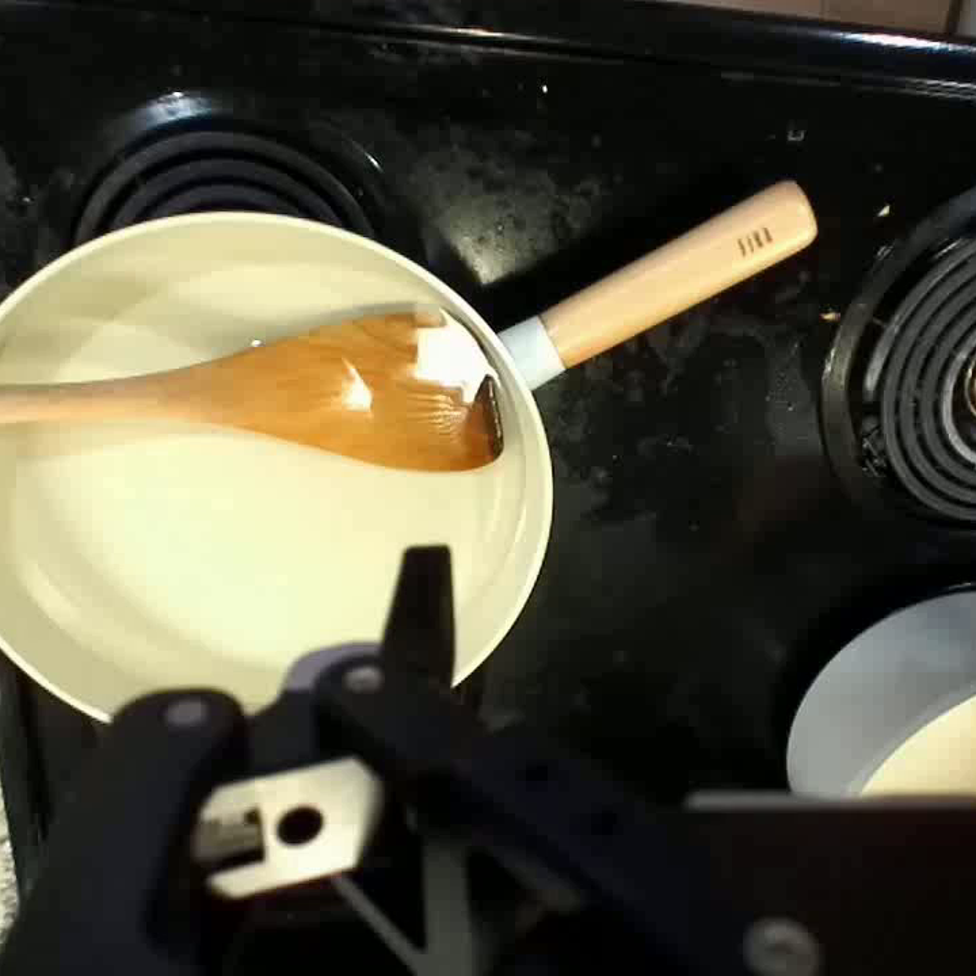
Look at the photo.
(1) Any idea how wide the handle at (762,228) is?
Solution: Best guess: 3.2 cm.
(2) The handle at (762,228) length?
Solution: Looks like 14.1 cm.
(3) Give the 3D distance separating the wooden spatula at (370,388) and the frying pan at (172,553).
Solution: Approximately 15.1 cm.
